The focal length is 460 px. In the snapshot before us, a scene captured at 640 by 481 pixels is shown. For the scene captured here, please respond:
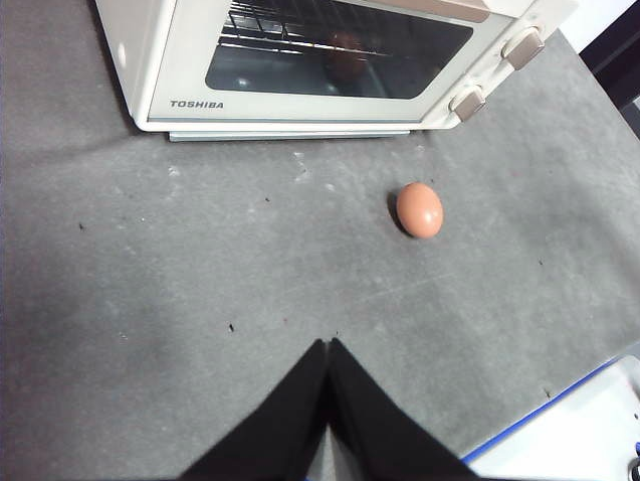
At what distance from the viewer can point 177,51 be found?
291mm

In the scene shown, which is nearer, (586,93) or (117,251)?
(117,251)

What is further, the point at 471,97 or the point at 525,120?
the point at 525,120

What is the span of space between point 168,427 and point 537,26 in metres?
0.443

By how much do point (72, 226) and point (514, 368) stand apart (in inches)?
15.85

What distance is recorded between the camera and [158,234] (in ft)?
1.118

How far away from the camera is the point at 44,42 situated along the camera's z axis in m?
0.374

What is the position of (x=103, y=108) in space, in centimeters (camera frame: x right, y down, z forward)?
(-17.3, -10.6, 37.0)

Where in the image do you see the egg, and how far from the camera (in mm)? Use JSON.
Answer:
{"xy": [420, 209], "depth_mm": 450}

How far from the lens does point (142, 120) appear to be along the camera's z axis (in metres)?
0.337

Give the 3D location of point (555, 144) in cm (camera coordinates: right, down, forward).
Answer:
(36.8, -15.0, 71.1)

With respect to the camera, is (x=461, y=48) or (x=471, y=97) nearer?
(x=461, y=48)

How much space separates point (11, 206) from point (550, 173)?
25.50 inches

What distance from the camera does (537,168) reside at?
0.649 metres

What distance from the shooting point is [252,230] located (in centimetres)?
38.0

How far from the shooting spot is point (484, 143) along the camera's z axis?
617mm

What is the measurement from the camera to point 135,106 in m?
0.331

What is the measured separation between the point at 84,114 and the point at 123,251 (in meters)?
0.120
